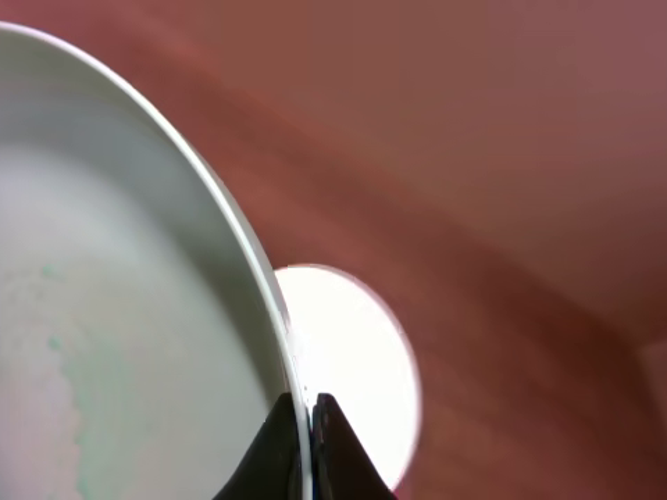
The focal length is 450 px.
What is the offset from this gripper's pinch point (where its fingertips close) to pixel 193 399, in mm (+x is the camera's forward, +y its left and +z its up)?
(17, 29, -3)

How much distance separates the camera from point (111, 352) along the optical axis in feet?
0.39

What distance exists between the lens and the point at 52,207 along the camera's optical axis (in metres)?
0.13

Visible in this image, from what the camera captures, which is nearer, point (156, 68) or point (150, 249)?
point (150, 249)

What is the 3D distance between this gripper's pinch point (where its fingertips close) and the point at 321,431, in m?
0.02

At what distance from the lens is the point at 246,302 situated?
107 mm

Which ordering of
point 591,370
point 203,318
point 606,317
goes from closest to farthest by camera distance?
point 203,318 < point 591,370 < point 606,317

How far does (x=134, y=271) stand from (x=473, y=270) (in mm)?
550

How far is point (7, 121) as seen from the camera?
125mm

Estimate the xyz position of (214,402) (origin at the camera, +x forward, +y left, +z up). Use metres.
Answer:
(0.110, 0.030, -0.038)

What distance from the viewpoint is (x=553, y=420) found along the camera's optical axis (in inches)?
22.16

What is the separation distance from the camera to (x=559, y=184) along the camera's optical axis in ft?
1.95

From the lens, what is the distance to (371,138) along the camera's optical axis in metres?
0.56

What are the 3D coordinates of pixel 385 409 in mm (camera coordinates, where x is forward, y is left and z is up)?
(380, -43, -133)

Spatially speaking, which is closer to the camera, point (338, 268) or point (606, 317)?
point (338, 268)

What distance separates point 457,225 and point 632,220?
9.13 inches

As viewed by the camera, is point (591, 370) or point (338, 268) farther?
point (591, 370)

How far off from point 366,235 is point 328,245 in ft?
0.20

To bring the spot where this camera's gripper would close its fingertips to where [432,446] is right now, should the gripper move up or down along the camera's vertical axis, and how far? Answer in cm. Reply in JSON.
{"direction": "down", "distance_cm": 14.6}

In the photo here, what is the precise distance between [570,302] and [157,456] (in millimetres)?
775

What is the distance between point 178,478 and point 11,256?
8.4 centimetres

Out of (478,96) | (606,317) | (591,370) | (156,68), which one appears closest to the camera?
(156,68)

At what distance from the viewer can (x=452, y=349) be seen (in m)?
0.50

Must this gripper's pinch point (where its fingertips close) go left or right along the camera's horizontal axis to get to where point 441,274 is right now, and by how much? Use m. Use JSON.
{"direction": "right", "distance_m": 0.136}

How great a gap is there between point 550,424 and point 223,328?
565 mm

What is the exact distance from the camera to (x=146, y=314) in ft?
0.38

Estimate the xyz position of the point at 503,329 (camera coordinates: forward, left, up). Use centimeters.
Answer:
(59.1, -21.7, -10.2)
